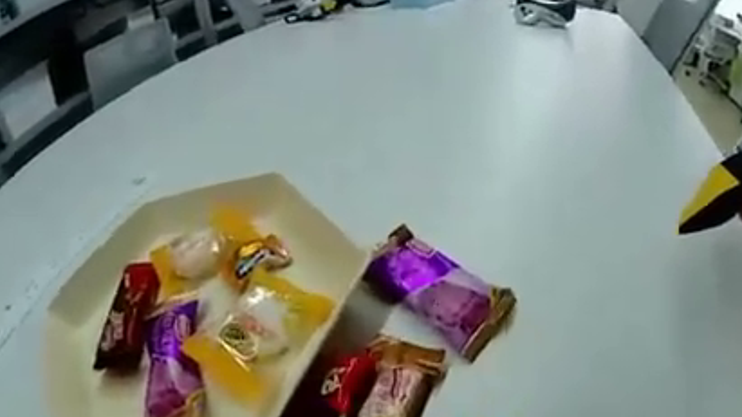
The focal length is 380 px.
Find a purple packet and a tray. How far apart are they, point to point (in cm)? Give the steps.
Purple packet: pixel (412, 273), depth ≈ 19.7 cm
Tray: pixel (94, 407), depth ≈ 15.5 cm
Offset across the image ≈ 19.6 cm
Depth offset = 19.7 − 15.5 = 4.2 cm
Distance = √(offset across the image² + depth offset²) = √(19.6² + 4.2²) = 20.0 cm
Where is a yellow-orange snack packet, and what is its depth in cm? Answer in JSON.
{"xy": [275, 316], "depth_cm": 17.5}
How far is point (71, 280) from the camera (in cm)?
18.9
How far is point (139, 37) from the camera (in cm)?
121.8
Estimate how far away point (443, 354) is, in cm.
17.0
